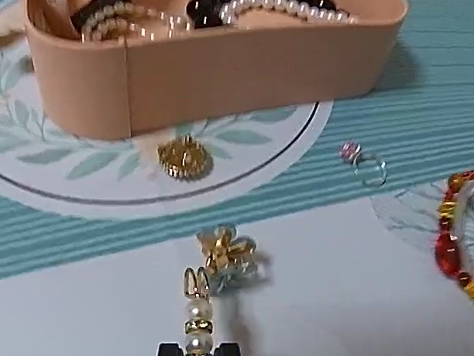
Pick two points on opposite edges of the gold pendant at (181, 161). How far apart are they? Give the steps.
Real span ≈ 2.1 cm
Endpoints: (162, 170), (208, 149)
Span in pixels = √((208 - 162)² + (170 - 149)²) = 51 px
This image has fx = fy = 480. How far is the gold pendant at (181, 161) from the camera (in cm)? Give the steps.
Distance = focal length · real span / span in pixels = 480 · 2.1 / 51 = 19.8 cm
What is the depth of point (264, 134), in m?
0.202
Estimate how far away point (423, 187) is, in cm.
19.2
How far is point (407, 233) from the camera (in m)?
0.179
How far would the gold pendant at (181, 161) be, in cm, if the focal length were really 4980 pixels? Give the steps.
Distance = focal length · real span / span in pixels = 4980 · 2.1 / 51 = 205.1 cm
